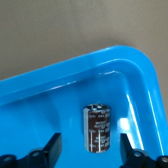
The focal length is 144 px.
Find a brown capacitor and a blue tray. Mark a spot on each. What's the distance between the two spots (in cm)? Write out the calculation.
Brown capacitor: pixel (98, 127), depth ≈ 14.3 cm
Blue tray: pixel (154, 92), depth ≈ 13.9 cm
Difference in the image plane ≈ 6.4 cm
Depth difference = 14.3 - 13.9 = 0.4 cm
Distance = √(difference in the image plane² + depth difference²) = √(6.4² + 0.4²) = 6.4 cm
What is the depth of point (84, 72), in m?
0.139
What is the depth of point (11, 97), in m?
0.149
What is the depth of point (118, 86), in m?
0.166
